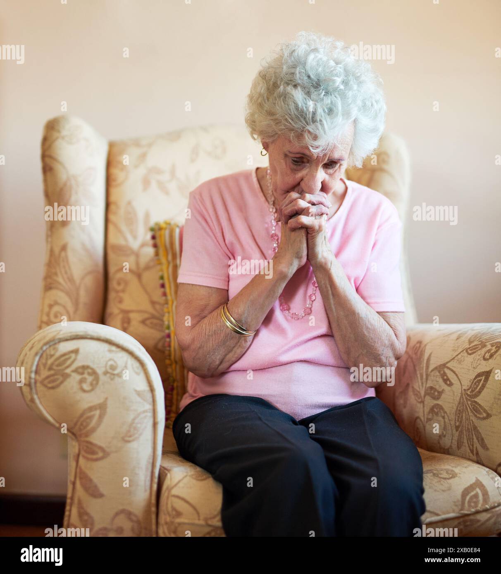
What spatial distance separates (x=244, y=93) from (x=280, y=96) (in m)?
0.78

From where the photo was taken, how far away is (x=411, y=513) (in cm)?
89

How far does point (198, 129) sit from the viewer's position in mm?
1666

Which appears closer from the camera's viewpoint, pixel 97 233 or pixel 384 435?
pixel 384 435

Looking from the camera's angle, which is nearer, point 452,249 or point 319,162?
point 319,162

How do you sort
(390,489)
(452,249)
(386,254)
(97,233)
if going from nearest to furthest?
(390,489) < (386,254) < (97,233) < (452,249)

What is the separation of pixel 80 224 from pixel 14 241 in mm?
491

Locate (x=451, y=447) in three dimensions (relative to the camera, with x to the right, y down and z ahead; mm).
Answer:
(421, 336, 1127)

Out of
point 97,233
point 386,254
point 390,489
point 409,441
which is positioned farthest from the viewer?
point 97,233

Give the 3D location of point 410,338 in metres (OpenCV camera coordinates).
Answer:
(0.40, 0.13, 1.36)

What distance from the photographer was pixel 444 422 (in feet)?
3.77

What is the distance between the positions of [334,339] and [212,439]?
358 millimetres

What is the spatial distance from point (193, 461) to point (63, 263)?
27.6 inches

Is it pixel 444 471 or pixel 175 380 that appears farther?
pixel 175 380

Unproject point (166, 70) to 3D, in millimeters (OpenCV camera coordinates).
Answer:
(-287, -743, 1843)

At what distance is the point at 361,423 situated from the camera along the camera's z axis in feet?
3.51

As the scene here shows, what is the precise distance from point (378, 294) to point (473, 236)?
846 mm

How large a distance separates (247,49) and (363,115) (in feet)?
2.73

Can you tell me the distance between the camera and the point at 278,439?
94 cm

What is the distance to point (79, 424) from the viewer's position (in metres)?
0.91

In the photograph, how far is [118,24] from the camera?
183cm

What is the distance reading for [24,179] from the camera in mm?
1847

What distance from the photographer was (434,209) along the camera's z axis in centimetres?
188
